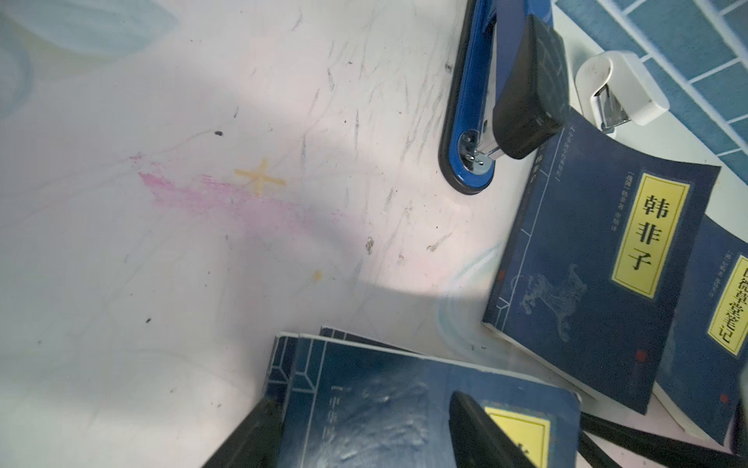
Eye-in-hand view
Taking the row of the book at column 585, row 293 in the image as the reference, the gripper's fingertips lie below it.
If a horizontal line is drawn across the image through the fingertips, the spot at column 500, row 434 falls below it.
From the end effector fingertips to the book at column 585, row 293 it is 19 centimetres.
